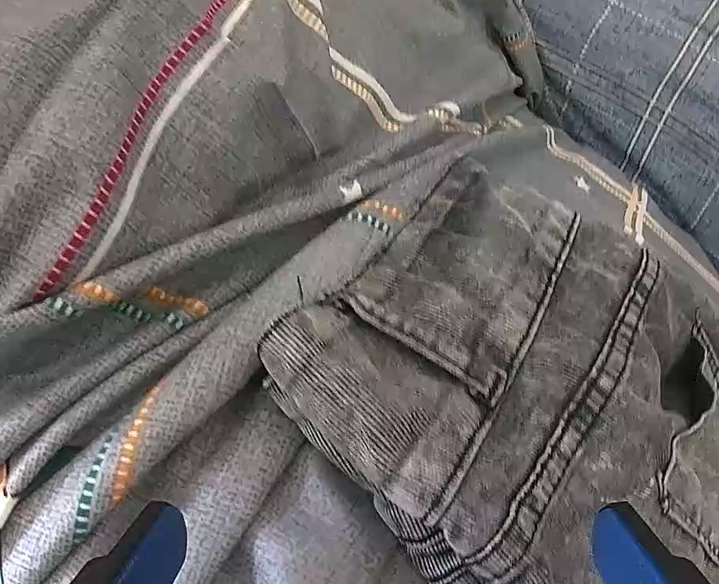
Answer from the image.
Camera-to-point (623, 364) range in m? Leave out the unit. 0.155
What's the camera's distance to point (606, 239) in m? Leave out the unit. 0.184
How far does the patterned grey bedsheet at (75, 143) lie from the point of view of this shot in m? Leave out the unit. 0.130
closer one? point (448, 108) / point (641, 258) point (641, 258)
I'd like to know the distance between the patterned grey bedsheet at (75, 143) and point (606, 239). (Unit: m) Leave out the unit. 0.204
